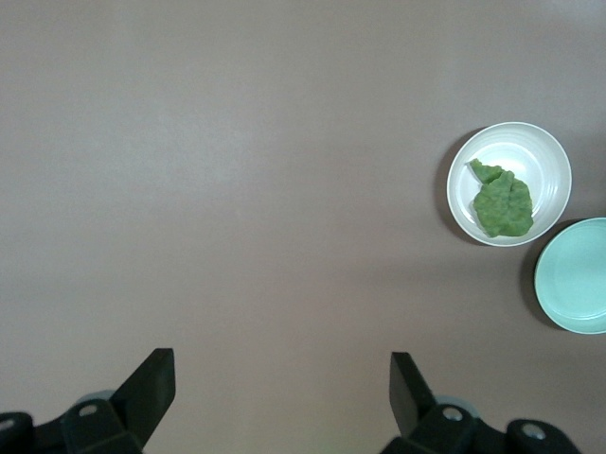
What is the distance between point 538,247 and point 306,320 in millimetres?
414

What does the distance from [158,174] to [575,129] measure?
0.685m

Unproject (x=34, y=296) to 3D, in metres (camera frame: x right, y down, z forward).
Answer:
(-0.474, 0.114, 0.635)

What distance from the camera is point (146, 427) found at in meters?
0.124

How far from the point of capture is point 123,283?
2.070ft

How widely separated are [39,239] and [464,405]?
0.801 metres

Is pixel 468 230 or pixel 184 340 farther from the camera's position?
pixel 184 340

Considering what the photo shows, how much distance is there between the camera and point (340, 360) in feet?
2.124

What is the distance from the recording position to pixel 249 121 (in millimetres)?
593

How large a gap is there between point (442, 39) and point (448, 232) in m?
0.308

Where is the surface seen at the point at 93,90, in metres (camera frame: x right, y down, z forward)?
(-0.343, -0.227, 0.587)

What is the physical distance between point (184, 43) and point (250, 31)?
4.21 inches

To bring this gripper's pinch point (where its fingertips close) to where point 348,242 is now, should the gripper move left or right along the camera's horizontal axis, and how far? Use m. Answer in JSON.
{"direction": "right", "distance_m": 0.082}

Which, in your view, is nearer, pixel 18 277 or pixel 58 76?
pixel 58 76

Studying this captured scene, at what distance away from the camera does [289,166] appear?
0.602 meters

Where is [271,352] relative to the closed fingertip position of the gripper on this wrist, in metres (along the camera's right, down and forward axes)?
(-0.051, 0.152, 0.482)

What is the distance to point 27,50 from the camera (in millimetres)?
579

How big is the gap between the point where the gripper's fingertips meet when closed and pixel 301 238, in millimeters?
457

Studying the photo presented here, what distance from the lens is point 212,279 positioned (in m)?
0.629

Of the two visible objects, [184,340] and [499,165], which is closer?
[499,165]

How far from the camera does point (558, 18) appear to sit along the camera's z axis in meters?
0.568

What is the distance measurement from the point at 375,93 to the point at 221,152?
0.876 feet

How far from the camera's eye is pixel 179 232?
61.8 centimetres

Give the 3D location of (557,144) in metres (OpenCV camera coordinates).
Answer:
(0.394, -0.136, 0.570)

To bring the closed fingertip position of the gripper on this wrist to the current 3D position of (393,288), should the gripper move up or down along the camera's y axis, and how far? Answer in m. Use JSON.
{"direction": "down", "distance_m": 0.035}
